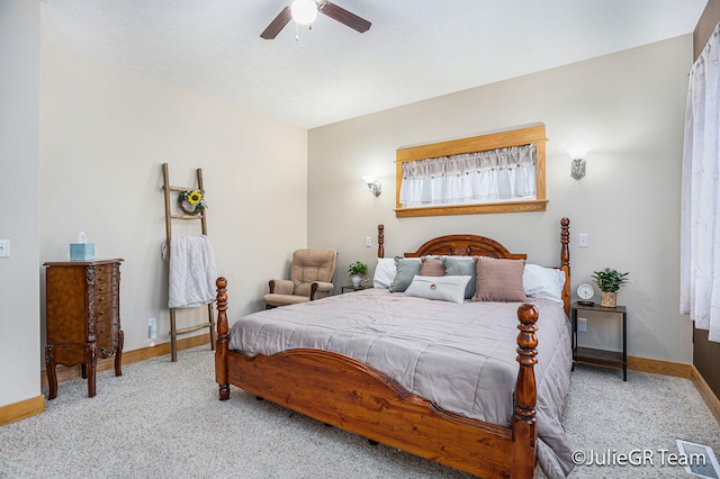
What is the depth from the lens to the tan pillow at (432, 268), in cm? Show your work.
Edge pixels: (420, 268), (445, 268)
Physical span across the view ≈ 24.4 cm
Span in the image = 445 − 420 = 25 px
Focal length ≈ 370 px
Depth = focal length × physical span ÷ span in the image = 370 × 24.4 ÷ 25 = 361.1 cm
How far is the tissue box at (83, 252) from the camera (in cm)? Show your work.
Edge pixels: (69, 252), (94, 252)
Physical span across the view ≈ 19.7 cm
Span in the image = 94 − 69 = 25 px
Depth = focal length × physical span ÷ span in the image = 370 × 19.7 ÷ 25 = 291.6 cm
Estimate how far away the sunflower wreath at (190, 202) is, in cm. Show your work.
Edge pixels: (176, 202), (206, 202)
Physical span across the view ≈ 31.6 cm
Span in the image = 206 − 176 = 30 px
Depth = focal length × physical span ÷ span in the image = 370 × 31.6 ÷ 30 = 389.7 cm
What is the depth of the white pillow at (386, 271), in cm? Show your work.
Edge pixels: (384, 257), (384, 288)
Physical span across the view ≈ 35.3 cm
Span in the image = 288 − 257 = 31 px
Depth = focal length × physical span ÷ span in the image = 370 × 35.3 ÷ 31 = 421.3 cm
